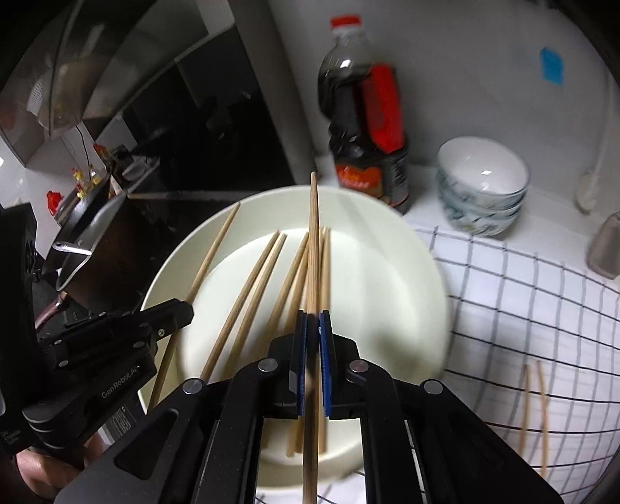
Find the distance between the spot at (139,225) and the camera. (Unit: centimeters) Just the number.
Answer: 27.7
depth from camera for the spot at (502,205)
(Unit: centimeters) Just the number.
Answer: 18.1
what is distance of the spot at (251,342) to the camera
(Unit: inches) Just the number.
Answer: 8.7
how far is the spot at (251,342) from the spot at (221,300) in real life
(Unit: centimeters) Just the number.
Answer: 7.2
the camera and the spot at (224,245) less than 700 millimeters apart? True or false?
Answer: true
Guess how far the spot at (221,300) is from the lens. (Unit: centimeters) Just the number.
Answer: 26.4
